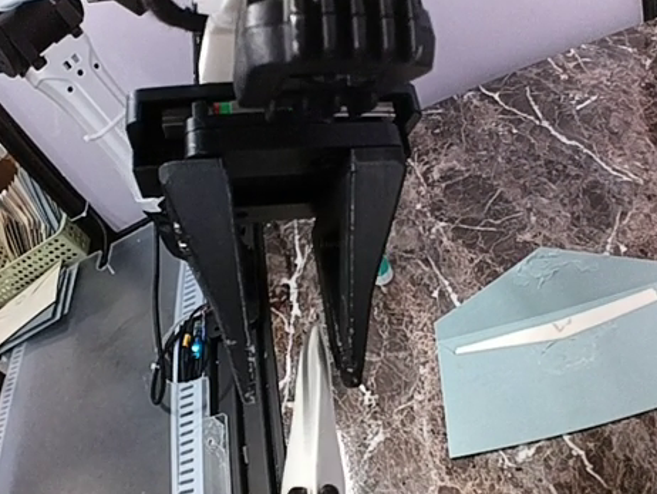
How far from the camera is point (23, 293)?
0.759 meters

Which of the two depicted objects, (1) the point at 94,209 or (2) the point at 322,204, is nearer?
(2) the point at 322,204

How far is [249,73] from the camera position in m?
0.085

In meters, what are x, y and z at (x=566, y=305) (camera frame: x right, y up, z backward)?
(0.208, -0.050, -0.389)

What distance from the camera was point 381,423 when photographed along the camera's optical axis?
1.291ft

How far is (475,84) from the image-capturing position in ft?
2.274

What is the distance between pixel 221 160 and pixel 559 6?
2.292ft

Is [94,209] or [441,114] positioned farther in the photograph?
[94,209]

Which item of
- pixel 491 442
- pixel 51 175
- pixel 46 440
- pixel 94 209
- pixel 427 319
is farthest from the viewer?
pixel 94 209

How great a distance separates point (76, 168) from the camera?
688 mm

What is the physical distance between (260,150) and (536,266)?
0.322m

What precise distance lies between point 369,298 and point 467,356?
272 millimetres

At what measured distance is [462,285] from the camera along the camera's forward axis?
453 mm

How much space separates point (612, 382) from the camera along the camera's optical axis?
329 millimetres

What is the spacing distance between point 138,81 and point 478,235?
489 mm

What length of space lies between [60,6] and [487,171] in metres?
0.478

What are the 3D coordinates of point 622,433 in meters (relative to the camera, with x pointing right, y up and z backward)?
(0.222, -0.138, -0.303)

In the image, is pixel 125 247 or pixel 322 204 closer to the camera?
pixel 322 204

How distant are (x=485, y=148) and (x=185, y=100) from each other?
1.586ft

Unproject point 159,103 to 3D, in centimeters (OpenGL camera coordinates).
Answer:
(-5.4, 4.6, -14.6)

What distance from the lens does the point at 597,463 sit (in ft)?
0.976

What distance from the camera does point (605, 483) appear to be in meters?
0.285

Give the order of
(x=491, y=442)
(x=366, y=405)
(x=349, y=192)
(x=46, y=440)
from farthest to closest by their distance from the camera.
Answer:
(x=46, y=440) → (x=366, y=405) → (x=491, y=442) → (x=349, y=192)
